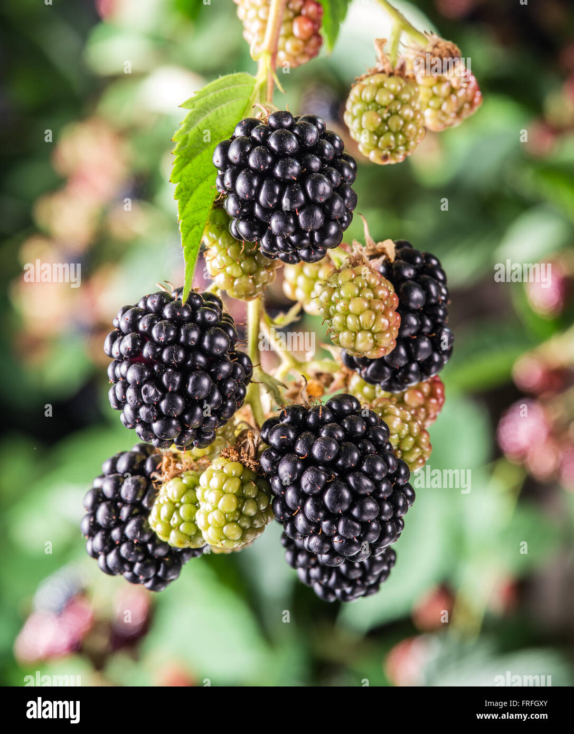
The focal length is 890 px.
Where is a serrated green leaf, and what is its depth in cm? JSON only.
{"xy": [199, 156], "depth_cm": 12.9}
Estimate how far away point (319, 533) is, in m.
0.130
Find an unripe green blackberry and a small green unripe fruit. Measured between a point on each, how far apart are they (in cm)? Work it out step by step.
Unripe green blackberry: at (385, 112), depth ≈ 14.0 cm
Small green unripe fruit: at (232, 504), depth ≈ 13.0 cm
Offset in the image plane ≈ 6.4 cm
Depth offset = 14.0 - 13.0 = 1.0 cm
Total distance = √(offset in the image plane² + depth offset²) = √(6.4² + 1.0²) = 6.5 cm
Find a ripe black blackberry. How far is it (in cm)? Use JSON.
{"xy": [335, 478], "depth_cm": 13.0}
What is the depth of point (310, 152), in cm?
12.6
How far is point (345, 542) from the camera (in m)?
0.128
